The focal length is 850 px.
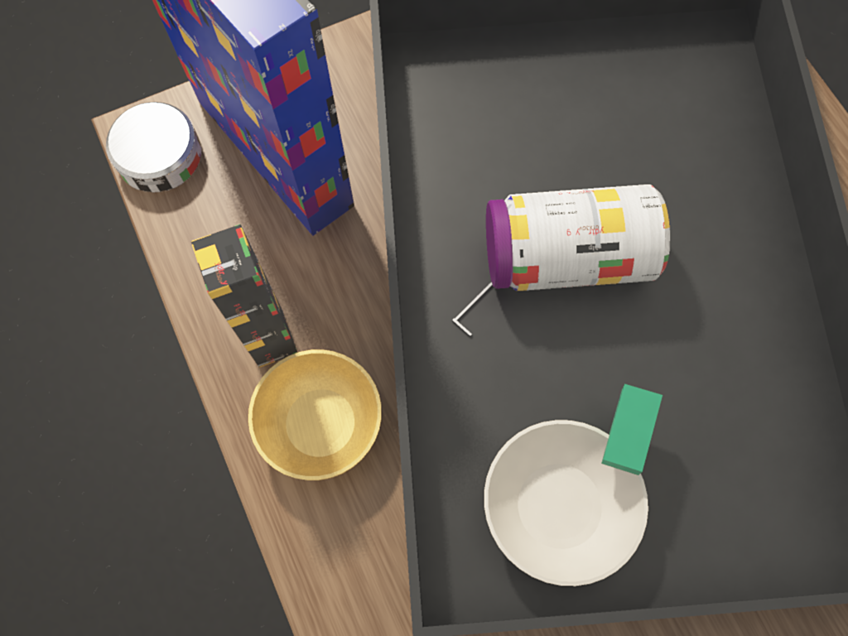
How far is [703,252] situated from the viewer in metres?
0.80

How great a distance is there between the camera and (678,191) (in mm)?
825

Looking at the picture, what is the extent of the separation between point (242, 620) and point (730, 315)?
105.3cm

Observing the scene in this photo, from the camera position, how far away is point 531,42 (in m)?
0.89

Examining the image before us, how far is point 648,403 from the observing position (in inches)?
27.17

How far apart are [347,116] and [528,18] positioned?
0.711ft

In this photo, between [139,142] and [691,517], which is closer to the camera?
[691,517]

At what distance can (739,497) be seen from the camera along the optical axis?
72.6 cm

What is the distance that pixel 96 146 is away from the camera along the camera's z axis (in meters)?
1.79

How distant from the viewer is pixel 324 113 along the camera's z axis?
66.4cm

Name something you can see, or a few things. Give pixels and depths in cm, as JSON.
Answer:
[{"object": "jar", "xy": [577, 238], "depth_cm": 71.9}, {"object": "block", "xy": [632, 430], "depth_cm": 68.5}]

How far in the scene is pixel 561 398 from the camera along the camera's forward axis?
0.76 metres

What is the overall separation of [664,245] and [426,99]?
0.29 metres

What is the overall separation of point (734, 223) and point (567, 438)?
0.904 feet

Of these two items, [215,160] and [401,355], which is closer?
[401,355]

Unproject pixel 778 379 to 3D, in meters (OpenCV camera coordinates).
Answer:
(0.317, 0.055, 0.761)

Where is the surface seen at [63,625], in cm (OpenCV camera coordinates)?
(-62.4, 53.3, 147.3)
